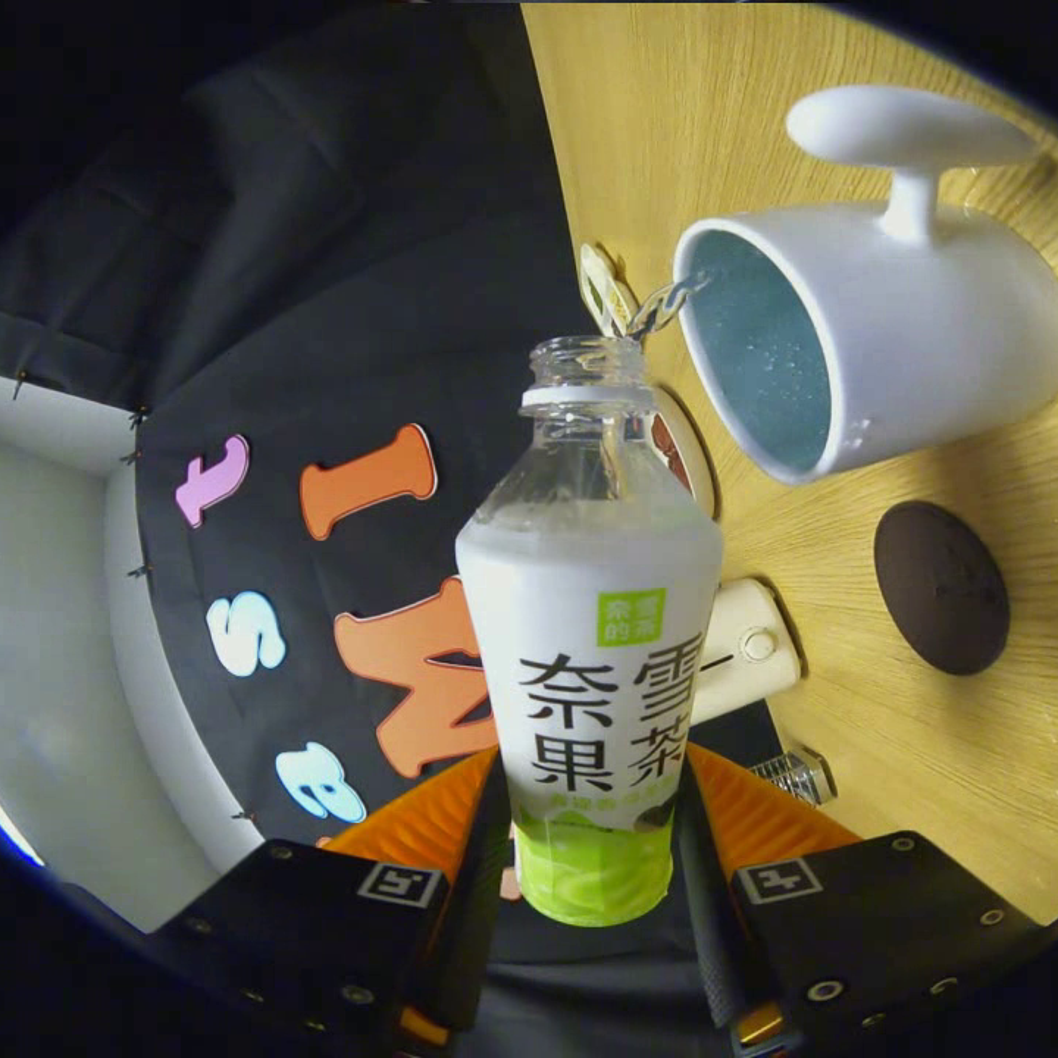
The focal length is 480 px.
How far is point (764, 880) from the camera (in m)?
0.062
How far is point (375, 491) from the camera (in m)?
0.716
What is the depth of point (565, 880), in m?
0.109
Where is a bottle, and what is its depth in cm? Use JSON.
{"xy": [589, 545], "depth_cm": 8.2}
